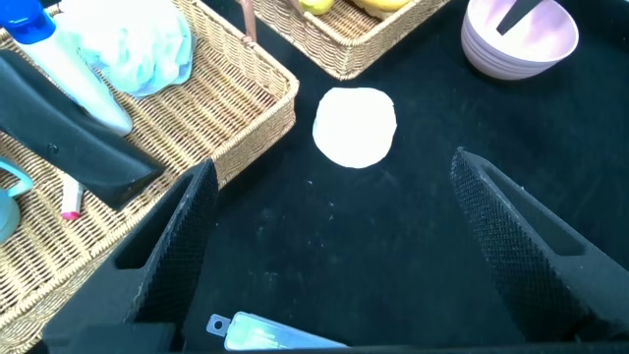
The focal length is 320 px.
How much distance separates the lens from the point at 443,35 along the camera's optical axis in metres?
0.50

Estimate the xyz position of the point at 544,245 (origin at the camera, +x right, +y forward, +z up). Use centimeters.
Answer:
(5.8, 7.7, -1.7)

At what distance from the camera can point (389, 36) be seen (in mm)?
446

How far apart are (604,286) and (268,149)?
0.35 m

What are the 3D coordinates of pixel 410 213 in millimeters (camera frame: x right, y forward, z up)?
(118, 367, -44)

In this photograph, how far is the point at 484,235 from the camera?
0.10 m

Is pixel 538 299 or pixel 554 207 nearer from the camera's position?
pixel 538 299

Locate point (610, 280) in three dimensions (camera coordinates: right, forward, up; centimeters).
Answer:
(6.6, 6.8, -2.3)

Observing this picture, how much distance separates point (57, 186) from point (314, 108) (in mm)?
313

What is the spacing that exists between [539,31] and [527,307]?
20.95 inches

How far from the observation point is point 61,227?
33.0 cm

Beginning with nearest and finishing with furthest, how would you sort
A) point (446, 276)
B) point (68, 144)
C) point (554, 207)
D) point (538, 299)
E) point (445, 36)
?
point (538, 299) < point (68, 144) < point (446, 276) < point (554, 207) < point (445, 36)

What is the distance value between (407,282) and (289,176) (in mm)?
175

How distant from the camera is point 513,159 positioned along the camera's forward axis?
411mm

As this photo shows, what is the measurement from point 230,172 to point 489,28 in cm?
43.5

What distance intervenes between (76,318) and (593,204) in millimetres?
519

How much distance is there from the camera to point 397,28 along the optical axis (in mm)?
446

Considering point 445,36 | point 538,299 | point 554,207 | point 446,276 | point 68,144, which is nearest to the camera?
point 538,299

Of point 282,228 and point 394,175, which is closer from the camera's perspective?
point 282,228

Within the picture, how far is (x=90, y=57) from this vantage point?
0.31 meters

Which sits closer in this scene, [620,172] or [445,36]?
[620,172]

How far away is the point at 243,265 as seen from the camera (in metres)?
0.33

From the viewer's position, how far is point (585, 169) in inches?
16.23
